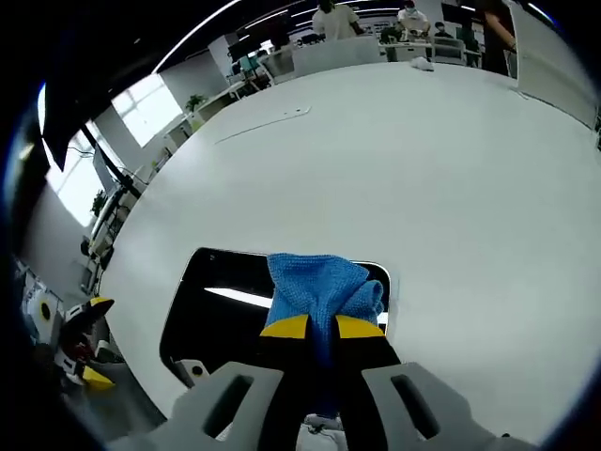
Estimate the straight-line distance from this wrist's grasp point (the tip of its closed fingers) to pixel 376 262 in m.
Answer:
0.051

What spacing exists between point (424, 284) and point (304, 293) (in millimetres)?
86

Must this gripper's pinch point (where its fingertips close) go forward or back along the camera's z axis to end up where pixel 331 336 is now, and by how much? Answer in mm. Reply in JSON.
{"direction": "back", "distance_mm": 35}

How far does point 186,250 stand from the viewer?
233 millimetres

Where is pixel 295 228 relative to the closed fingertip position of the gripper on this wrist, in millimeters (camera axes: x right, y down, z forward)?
(-27, -55, 63)

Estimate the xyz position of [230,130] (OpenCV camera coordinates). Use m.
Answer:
(-0.244, -0.298, 0.507)

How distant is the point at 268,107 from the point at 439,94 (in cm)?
48.4

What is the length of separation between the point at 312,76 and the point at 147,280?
0.930 metres

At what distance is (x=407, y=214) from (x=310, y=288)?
0.109m

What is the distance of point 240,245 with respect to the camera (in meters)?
0.201

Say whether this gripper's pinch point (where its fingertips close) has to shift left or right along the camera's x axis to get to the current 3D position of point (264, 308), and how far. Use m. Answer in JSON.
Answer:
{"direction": "left", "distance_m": 0.049}

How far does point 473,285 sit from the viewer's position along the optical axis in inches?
4.10

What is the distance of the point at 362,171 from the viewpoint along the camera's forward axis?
0.208m

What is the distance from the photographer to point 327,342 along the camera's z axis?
91 mm

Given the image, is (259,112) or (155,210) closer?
(155,210)

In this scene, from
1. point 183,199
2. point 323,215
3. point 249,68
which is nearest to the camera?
point 323,215

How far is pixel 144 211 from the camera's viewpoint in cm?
42.4

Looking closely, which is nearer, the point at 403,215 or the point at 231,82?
the point at 403,215

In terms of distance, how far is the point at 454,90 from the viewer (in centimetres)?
29.7

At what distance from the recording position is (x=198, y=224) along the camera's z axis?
258 mm

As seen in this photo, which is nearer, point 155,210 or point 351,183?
point 351,183

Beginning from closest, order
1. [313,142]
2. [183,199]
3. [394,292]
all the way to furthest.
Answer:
[394,292], [313,142], [183,199]

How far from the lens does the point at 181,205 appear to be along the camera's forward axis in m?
0.321

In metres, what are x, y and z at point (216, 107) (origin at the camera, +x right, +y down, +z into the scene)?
(-1.867, -2.382, 3.013)

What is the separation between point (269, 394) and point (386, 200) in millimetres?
174

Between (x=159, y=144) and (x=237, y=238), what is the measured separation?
5004 millimetres

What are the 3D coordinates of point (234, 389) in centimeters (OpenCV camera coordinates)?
(-2.6, 5.3, 4.5)
